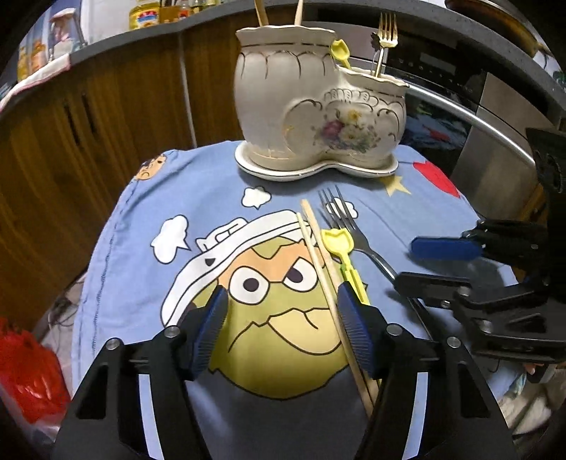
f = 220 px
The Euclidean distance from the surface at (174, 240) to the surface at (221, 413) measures 13.0 centimetres.
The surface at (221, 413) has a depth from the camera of 8.5 centimetres.
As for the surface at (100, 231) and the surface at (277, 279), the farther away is the surface at (100, 231).
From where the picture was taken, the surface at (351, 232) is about 17.7 centimetres away.
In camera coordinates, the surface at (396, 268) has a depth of 15.3 centimetres.
